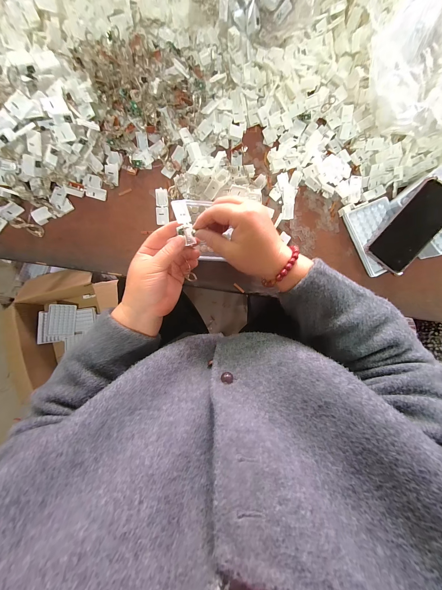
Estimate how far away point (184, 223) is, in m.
0.274
